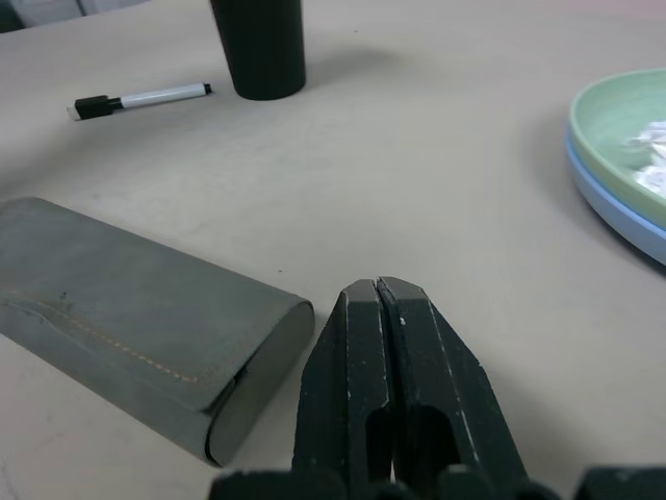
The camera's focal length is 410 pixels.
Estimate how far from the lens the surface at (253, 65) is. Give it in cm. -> Maybe 27.4 cm.
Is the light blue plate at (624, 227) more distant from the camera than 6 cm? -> Yes
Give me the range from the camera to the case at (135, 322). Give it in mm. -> About 119 mm.
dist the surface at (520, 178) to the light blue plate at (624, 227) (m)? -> Just about 0.059 m.
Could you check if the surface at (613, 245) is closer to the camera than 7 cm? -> No
